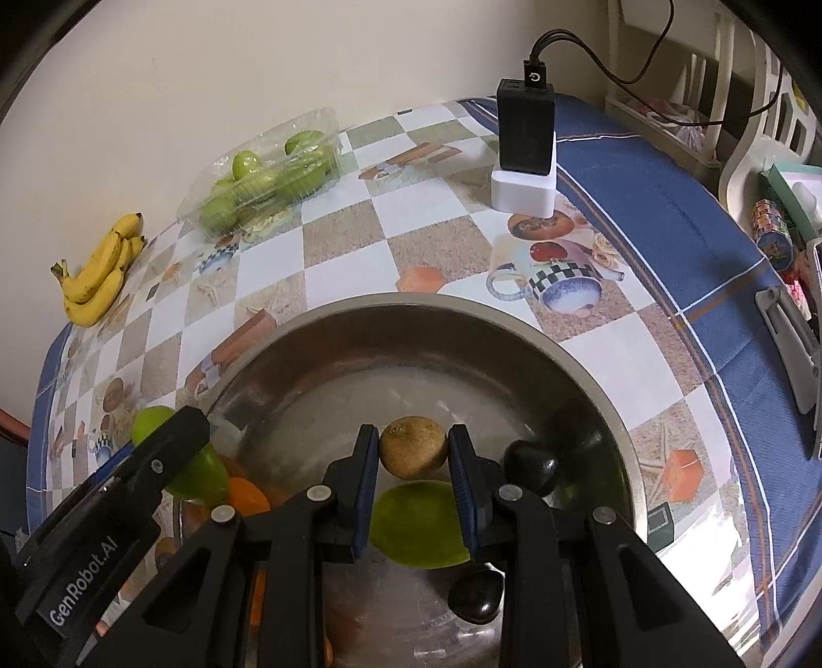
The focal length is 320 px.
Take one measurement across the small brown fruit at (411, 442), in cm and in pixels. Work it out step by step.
Real size ≈ 2.3 cm
Endpoints: (405, 417), (420, 476)
Apparent size = √((420 - 405)² + (476 - 417)²) = 61 px
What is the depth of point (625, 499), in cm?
9.4
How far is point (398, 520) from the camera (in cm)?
11.3
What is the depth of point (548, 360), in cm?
12.8
